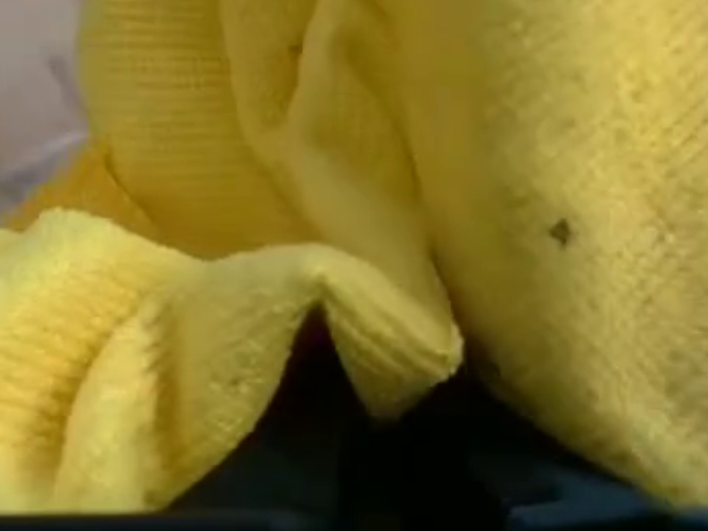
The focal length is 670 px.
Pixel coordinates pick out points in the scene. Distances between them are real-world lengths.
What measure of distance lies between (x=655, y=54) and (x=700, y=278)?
0.088ft

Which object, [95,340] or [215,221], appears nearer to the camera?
[95,340]

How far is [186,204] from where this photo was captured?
0.356 ft

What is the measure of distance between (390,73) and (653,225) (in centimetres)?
3.7

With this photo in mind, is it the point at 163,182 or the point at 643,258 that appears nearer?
the point at 643,258

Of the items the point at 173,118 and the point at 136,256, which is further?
the point at 173,118

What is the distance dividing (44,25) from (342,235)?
109mm

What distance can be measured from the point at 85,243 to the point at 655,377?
0.069 meters

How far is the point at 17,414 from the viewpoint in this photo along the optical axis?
72 millimetres

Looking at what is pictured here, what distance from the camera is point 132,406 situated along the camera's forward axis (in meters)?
0.072

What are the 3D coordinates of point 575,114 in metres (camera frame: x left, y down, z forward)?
(-0.025, -0.017, 0.077)

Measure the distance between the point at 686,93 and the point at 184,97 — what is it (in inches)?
2.82

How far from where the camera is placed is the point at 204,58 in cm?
10.5

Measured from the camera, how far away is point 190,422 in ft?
0.235

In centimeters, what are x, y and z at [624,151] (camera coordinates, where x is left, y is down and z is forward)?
(-3.1, -1.3, 7.9)

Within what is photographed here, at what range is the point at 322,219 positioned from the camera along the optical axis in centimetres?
9.1

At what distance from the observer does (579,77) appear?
0.077 meters

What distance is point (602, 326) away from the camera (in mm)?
75

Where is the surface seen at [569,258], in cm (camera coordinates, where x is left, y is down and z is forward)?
(-2.4, -0.1, 7.6)

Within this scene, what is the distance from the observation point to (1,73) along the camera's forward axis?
150mm
